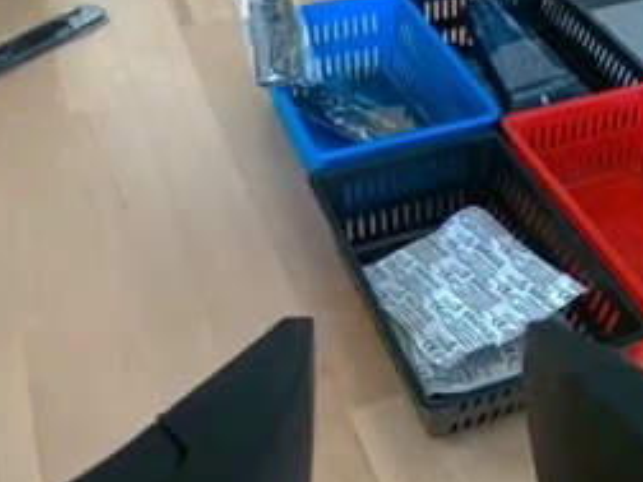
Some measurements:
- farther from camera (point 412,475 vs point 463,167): Point 463,167.
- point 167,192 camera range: 0.505 meters.
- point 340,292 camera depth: 0.448 meters.
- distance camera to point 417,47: 0.535 meters.
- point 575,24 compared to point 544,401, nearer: Point 544,401.
